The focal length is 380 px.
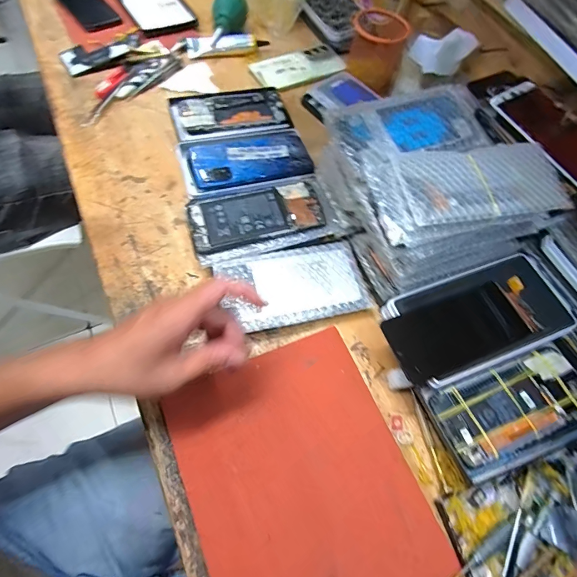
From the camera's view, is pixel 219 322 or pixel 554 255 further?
pixel 554 255

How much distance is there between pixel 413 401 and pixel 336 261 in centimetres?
17.6

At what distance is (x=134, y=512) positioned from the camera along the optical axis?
15.72 inches

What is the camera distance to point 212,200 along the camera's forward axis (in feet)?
1.555

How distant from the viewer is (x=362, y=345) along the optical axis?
1.415ft

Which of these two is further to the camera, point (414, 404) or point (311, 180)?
point (311, 180)

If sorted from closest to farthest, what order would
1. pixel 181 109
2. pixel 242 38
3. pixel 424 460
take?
1. pixel 424 460
2. pixel 181 109
3. pixel 242 38

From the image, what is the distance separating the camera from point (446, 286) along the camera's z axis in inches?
16.16

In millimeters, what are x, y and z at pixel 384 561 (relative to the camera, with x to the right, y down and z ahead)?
(83, 236, 329)

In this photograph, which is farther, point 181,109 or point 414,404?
point 181,109

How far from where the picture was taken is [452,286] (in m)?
0.410

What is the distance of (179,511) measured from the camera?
0.334 meters

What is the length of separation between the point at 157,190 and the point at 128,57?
26.6 centimetres

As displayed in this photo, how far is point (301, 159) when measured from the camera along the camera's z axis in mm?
525

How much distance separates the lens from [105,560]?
0.392 m

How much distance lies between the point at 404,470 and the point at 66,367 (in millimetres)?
312

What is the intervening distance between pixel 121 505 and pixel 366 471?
253mm

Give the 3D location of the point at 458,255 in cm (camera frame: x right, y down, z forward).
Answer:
(18.1, -3.6, 40.3)

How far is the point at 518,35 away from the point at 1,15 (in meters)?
1.989

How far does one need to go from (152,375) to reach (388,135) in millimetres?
328

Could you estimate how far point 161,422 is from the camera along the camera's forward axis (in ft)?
1.214

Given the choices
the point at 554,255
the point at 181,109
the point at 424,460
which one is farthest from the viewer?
the point at 181,109

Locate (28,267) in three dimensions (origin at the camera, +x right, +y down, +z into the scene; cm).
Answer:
(-75.3, -6.2, 110.7)
